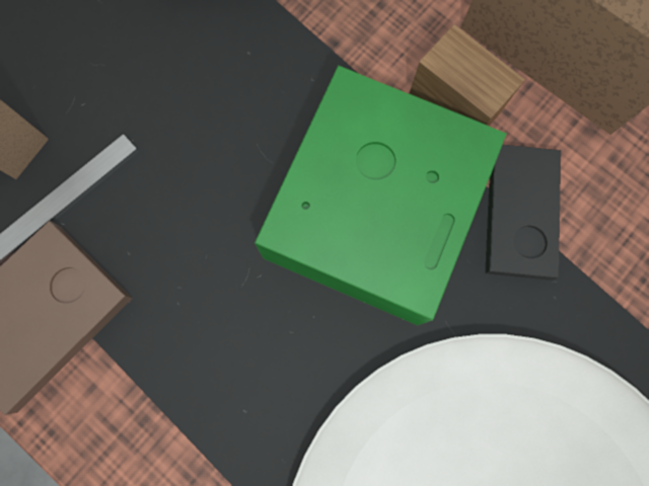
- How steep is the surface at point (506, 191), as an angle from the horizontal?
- 0°
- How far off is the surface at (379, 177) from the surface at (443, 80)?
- 7.0 centimetres
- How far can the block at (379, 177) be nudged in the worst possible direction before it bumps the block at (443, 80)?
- 0.6 centimetres
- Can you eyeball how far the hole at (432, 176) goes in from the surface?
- 0.4 centimetres
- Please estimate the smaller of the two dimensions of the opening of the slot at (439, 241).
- 0.7 centimetres
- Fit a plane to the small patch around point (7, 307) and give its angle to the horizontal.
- 0°
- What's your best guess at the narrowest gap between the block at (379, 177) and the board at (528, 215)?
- 0.5 centimetres
